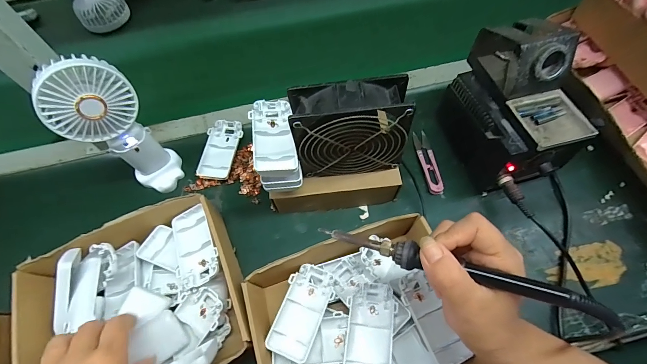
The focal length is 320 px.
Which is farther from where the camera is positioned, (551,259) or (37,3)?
(37,3)

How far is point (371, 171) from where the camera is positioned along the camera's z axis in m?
0.39

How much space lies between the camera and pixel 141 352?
0.31 meters

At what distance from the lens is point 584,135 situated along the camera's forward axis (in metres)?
0.34

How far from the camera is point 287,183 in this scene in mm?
357

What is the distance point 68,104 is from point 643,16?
701mm

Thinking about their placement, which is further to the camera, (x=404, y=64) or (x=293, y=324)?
(x=404, y=64)

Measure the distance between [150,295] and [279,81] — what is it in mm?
435

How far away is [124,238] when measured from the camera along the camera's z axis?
0.37 meters

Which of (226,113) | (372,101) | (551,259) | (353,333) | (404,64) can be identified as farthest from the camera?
(404,64)

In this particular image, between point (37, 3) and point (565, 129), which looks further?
point (37, 3)

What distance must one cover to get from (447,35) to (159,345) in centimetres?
65.7

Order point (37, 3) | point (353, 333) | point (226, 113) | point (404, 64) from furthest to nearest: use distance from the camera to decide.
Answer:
point (37, 3) → point (404, 64) → point (226, 113) → point (353, 333)

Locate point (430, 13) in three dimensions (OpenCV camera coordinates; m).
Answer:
(0.209, -0.331, 0.618)

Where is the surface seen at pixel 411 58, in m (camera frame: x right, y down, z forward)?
(0.171, -0.239, 0.609)

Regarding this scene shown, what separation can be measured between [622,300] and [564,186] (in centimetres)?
14.5

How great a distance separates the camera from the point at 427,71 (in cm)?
53.2

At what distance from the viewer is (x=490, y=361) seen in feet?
0.83

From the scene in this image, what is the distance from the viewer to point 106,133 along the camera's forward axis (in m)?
0.36

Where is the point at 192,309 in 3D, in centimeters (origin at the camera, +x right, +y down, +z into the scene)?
(-14.4, 14.0, 34.6)

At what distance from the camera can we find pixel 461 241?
0.767ft

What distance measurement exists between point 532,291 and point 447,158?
26.8 cm

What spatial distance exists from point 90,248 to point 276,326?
0.24 m
